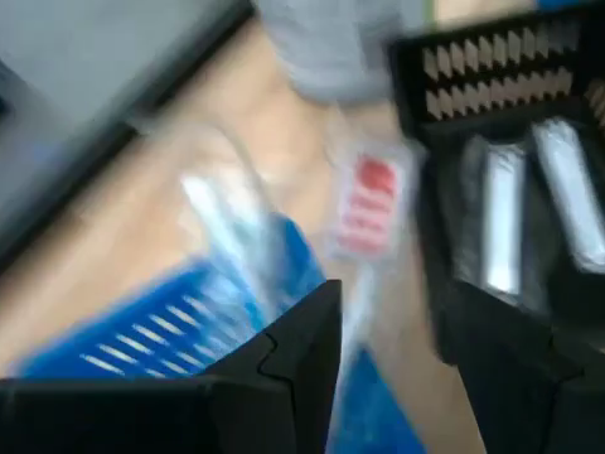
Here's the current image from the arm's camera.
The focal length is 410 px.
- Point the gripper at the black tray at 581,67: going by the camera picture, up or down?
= up
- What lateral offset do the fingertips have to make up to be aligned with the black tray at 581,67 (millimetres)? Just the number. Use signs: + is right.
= +102
